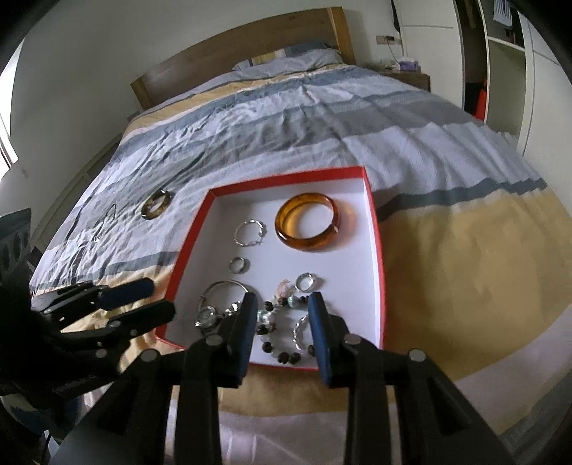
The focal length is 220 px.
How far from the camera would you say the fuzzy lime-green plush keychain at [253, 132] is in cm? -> The camera can't see the fuzzy lime-green plush keychain from here.
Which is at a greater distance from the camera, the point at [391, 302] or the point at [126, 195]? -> The point at [126, 195] is deeper.
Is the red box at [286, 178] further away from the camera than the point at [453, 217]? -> Yes.
